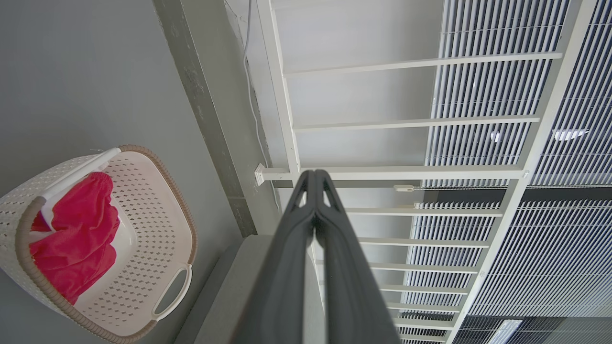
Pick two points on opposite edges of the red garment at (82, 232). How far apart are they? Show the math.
Real span ≈ 12.2 cm
Endpoints: (54, 204), (113, 263)
Span in pixels = √((113 - 54)² + (263 - 204)²) = 83 px
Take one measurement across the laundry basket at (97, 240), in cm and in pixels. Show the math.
Real span ≈ 29.2 cm
Endpoints: (50, 168), (153, 326)
Span in pixels = √((153 - 50)² + (326 - 168)²) = 189 px
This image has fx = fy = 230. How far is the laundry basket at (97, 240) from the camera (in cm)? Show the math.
Depth = focal length × real span / span in pixels = 230 × 29.2 / 189 = 35.5 cm
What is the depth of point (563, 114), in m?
0.78
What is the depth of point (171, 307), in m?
0.41
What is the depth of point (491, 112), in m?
0.74
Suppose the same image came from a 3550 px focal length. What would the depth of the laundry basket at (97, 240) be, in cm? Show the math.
Depth = focal length × real span / span in pixels = 3550 × 29.2 / 189 = 548.5 cm
